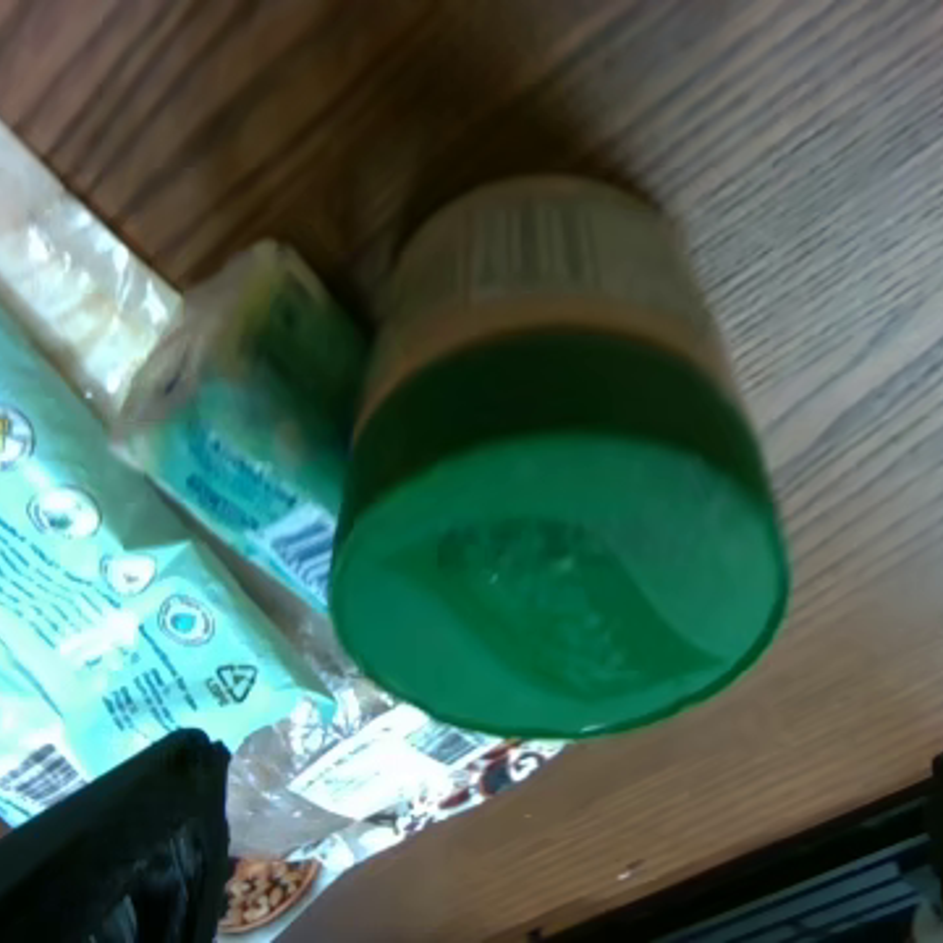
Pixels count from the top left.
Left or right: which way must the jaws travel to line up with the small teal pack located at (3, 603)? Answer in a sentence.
To bring the tool in line with the small teal pack located at (3, 603), nudge it left.

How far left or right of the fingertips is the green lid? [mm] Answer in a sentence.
The left-right offset of the green lid with respect to the end effector is 5 millimetres to the left.

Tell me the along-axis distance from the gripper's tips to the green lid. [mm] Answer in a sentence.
The green lid lies ahead of the gripper tips, along the gripper axis, by 29 millimetres.

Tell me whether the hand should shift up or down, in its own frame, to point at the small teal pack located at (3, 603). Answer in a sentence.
In the gripper's frame, pointing straight at the small teal pack located at (3, 603) requires the gripper to move down.

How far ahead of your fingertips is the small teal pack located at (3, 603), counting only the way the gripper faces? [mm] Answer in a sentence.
Only counting the approach direction, the small teal pack located at (3, 603) is forward of the fingertip plane by 76 millimetres.

